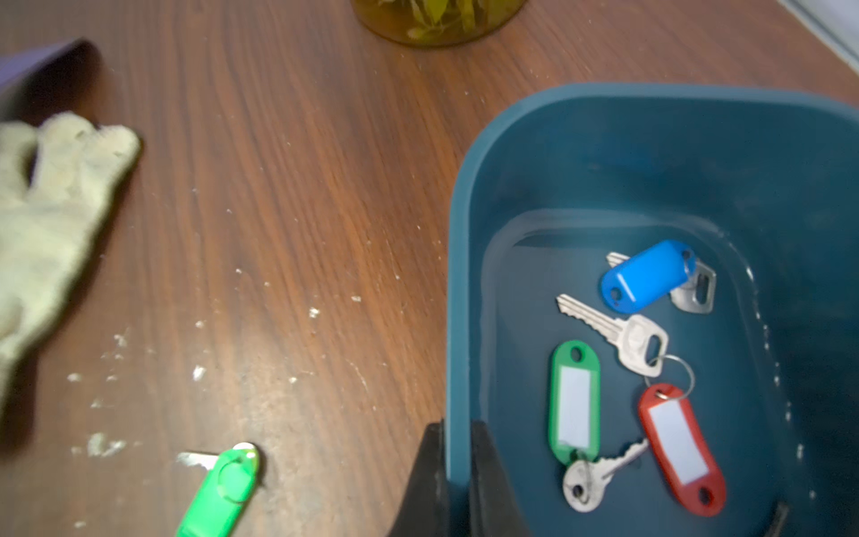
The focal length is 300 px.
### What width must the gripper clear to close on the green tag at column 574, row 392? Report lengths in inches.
0.9 in

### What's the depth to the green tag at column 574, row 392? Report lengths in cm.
14.0 cm

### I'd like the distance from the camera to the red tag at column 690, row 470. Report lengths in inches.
5.1 in

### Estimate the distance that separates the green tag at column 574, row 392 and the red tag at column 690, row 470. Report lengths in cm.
5.5 cm

